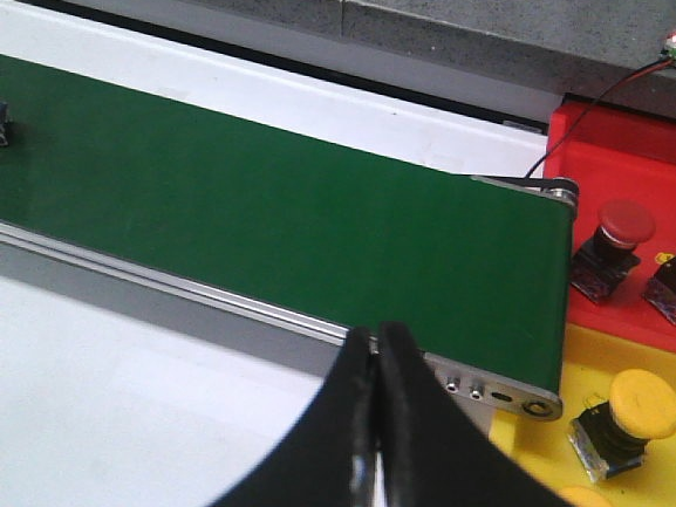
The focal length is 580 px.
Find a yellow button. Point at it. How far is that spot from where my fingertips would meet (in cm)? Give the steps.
Where the fingertips would meet: at (385, 372), depth ≈ 11.7 cm
Yellow button: at (647, 408), depth ≈ 30.2 cm
Forward = object depth - fingertip depth = 30.2 - 11.7 = 18.5 cm
Right of the fingertips ≈ 14.0 cm
Down from the fingertips ≈ 6.9 cm
Distance = √(forward² + right² + down²) = √(18.5² + 14.0² + 6.9²) = 24.2 cm
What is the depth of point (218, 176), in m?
0.403
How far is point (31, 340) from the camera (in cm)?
38.4
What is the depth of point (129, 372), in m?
0.374
